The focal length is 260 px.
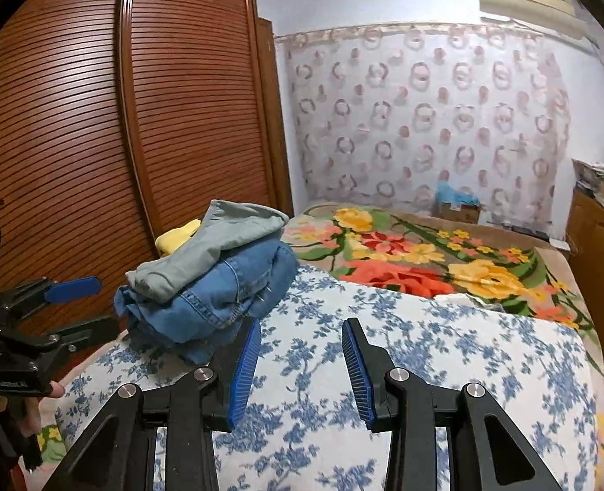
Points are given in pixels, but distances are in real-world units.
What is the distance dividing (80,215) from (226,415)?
33.54 inches

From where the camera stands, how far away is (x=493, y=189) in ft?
5.048

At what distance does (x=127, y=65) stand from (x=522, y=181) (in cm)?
224.9

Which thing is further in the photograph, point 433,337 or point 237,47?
point 237,47

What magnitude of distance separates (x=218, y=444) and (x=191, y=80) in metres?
1.121

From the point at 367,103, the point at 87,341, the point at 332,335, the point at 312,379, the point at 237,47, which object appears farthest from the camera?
the point at 367,103

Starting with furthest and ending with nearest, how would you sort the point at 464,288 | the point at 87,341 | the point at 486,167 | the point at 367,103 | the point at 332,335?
1. the point at 367,103
2. the point at 486,167
3. the point at 464,288
4. the point at 332,335
5. the point at 87,341

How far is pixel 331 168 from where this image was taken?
2.186m

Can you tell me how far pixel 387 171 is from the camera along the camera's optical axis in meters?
1.941

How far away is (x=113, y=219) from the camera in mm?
711

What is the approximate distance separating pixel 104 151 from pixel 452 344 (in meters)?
0.971

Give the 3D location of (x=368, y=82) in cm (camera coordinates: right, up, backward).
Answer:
(49.9, 122.7, -171.7)

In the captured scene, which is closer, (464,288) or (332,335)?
(332,335)

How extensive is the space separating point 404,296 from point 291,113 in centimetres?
217.0

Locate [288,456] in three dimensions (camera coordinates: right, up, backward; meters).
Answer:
(-0.011, -0.188, -0.188)

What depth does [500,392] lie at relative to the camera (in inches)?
7.89

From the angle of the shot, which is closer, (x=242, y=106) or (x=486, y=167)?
(x=242, y=106)

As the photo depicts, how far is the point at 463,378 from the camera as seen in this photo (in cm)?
23.2

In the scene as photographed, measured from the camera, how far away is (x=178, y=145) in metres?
0.874

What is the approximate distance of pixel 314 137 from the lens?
7.042 feet

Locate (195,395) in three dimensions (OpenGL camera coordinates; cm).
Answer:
(-3.2, -4.5, -6.8)

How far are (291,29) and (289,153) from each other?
1.185m

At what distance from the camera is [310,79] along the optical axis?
6.311 feet
